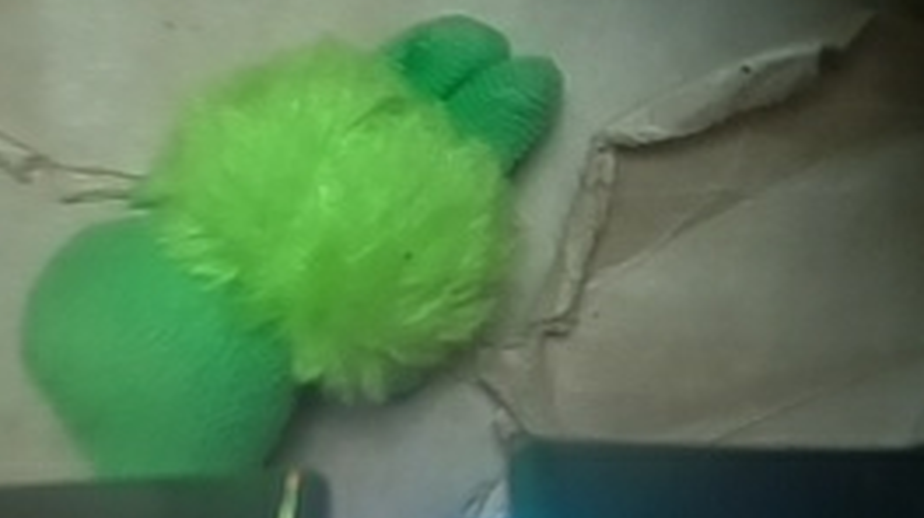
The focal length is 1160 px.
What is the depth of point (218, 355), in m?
0.14
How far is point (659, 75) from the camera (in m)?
0.17
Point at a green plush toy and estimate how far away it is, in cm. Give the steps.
Pixel: (316, 239)
Edge pixels: (56, 411), (555, 68)
Size in pixels = sqrt((555 - 56)**2 + (411 - 68)**2) = 606 px
Actual size ~ 7.8 cm
Depth = focal length * actual size / size in pixels = 1160 * 7.8 / 606 = 14.9 cm
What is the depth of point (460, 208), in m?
0.14
